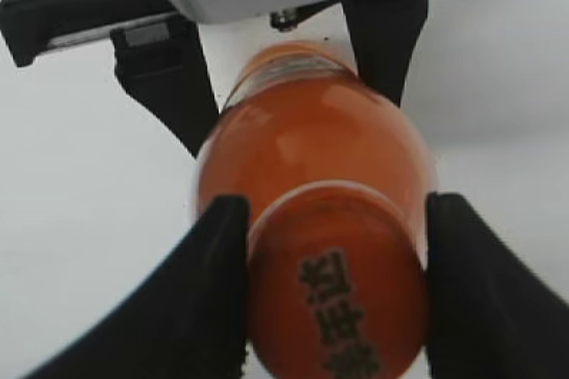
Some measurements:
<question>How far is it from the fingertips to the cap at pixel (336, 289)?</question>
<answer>14mm.</answer>
